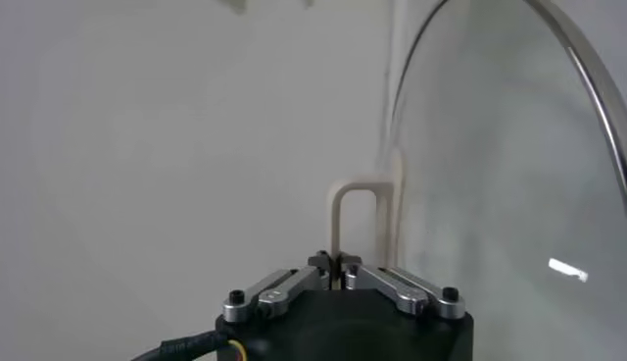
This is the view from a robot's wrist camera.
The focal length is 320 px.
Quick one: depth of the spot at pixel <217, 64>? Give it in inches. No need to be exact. around 22 in
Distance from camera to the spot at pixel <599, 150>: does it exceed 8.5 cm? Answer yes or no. yes
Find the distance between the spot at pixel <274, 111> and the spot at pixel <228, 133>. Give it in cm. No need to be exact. around 9 cm
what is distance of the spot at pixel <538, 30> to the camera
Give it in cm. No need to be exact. around 16 cm
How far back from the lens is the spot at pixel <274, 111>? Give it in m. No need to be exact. around 0.57 m
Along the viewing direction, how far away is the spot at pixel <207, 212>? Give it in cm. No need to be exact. around 61 cm
